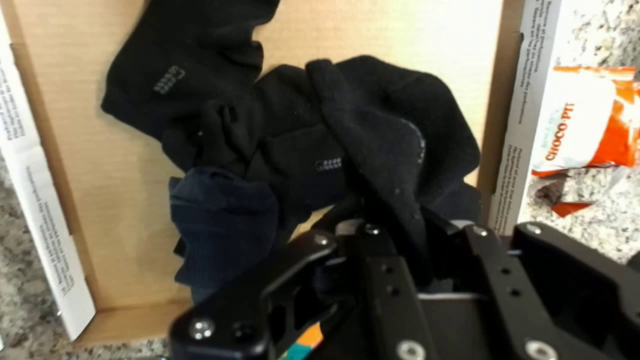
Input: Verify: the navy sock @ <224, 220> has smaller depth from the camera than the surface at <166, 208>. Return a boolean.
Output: true
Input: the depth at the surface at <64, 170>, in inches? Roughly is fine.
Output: 11in
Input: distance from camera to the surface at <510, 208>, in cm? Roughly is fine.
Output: 33cm
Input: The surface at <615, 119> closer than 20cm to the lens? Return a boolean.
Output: false
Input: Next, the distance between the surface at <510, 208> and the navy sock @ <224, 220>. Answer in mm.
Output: 251mm
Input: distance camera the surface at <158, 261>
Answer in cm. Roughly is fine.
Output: 33cm
